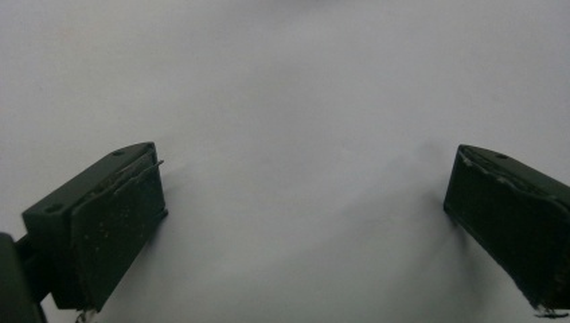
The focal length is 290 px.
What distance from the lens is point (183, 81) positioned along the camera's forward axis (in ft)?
0.401

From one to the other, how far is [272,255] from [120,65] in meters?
0.102

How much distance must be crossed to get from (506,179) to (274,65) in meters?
0.095

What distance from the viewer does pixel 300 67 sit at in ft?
0.418

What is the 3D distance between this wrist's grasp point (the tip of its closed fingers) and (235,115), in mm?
37

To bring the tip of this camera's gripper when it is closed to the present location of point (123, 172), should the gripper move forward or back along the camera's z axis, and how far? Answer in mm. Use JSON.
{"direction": "back", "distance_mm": 41}

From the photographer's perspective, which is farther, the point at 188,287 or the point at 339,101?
the point at 339,101

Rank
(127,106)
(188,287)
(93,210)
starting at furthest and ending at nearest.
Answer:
1. (127,106)
2. (188,287)
3. (93,210)

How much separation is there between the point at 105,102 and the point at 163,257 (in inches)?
2.67

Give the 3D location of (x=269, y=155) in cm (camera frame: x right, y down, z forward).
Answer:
(-0.6, -0.2, 11.2)

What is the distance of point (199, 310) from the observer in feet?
0.306

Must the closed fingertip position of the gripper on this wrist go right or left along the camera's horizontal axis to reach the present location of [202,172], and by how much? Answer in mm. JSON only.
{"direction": "left", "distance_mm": 41}

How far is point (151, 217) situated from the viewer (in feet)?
0.275

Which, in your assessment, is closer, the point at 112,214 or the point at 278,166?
the point at 112,214

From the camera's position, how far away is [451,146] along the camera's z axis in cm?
11.6

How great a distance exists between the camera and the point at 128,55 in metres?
0.126

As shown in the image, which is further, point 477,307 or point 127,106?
point 127,106

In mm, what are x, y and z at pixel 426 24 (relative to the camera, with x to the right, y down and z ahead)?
(69, -67, 141)

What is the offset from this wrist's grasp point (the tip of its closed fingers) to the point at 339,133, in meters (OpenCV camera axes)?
(0.012, -0.013, 0.005)

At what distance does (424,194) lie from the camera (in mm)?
108

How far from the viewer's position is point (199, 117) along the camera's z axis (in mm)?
116

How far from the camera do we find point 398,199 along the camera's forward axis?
0.107m

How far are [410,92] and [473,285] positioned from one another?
0.078 metres

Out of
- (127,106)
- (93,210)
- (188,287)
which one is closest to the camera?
(93,210)

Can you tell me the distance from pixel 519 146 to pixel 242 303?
12.3 centimetres

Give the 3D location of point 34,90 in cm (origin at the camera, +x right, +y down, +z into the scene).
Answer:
(-10.2, -2.9, 11.8)

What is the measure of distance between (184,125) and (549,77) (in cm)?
16.2
